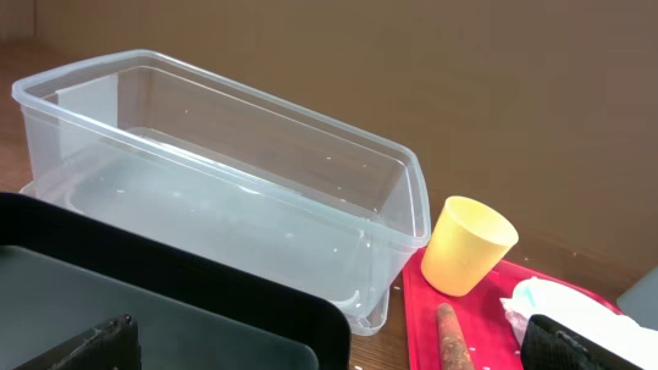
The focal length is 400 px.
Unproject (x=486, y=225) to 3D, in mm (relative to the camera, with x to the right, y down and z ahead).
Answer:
(162, 41, 403)

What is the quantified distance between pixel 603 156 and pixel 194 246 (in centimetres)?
57.1

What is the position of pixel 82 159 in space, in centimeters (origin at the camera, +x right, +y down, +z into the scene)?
(-18.5, -1.9, 29.8)

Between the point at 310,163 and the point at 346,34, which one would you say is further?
the point at 346,34

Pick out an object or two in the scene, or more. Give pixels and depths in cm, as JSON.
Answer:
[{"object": "cup", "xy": [468, 243], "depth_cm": 36.6}, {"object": "tub", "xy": [213, 182], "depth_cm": 28.6}]

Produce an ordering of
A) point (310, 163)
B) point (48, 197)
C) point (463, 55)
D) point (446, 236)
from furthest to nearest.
point (463, 55) > point (310, 163) > point (446, 236) > point (48, 197)

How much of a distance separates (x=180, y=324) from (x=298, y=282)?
0.322 feet

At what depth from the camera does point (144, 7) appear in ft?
1.884

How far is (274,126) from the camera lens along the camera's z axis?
437 mm

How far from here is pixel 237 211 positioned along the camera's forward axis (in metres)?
0.302

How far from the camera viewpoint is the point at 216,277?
28.2 cm

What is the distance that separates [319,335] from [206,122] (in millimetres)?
277

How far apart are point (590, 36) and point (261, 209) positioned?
488mm

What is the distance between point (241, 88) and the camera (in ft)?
1.387

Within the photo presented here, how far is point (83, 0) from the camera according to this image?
1.911 ft

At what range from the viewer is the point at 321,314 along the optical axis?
0.928ft

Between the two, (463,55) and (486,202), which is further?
(486,202)

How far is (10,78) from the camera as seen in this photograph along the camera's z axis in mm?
498
